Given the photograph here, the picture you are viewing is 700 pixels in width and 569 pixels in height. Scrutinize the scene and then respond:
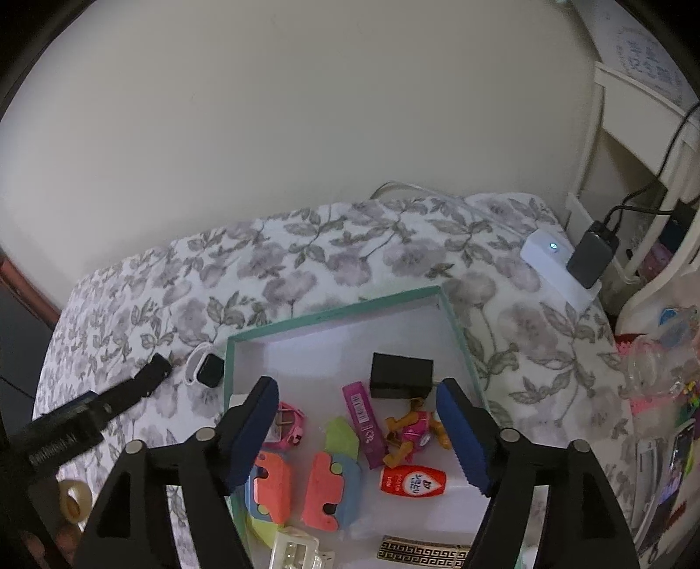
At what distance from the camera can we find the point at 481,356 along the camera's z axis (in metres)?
0.243

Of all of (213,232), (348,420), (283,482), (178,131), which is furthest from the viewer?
(213,232)

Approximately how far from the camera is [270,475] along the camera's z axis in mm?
181

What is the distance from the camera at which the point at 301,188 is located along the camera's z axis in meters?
0.406

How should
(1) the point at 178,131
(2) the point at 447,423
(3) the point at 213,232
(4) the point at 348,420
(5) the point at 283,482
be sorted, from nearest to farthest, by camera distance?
1. (2) the point at 447,423
2. (5) the point at 283,482
3. (4) the point at 348,420
4. (1) the point at 178,131
5. (3) the point at 213,232

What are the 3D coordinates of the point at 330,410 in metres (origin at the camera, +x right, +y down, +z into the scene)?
(-0.022, 0.095, 0.238)

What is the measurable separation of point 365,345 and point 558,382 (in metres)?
0.211

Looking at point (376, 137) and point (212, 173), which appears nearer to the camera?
point (376, 137)

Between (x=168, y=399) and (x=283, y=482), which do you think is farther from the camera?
(x=168, y=399)

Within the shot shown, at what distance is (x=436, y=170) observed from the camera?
1.223 feet

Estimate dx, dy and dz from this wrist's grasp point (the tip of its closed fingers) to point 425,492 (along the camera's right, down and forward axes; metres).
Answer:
(0.054, 0.107, 0.041)

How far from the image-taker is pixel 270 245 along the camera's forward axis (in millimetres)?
377

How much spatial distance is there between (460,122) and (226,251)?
1.355 ft

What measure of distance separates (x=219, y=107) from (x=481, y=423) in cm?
46.0

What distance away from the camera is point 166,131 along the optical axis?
11.35 inches

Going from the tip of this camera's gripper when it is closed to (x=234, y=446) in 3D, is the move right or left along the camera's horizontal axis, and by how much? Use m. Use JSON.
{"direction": "left", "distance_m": 0.037}

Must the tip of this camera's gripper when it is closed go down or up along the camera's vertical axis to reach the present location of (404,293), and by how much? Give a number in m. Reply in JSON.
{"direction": "up", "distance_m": 0.051}

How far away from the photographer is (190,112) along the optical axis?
10.76 inches

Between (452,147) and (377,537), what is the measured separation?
0.488 metres

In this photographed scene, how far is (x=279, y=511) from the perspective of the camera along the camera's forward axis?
17.1cm

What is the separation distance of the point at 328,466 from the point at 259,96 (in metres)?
0.450

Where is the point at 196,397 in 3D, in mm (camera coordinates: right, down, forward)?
(-188, 105, 267)

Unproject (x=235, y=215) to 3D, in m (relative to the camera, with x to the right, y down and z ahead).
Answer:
(-0.221, -0.172, 0.443)

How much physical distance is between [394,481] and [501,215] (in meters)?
0.370

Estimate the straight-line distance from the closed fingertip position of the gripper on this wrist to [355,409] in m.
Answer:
0.109

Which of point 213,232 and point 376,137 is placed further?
point 213,232

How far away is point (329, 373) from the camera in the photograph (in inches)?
10.19
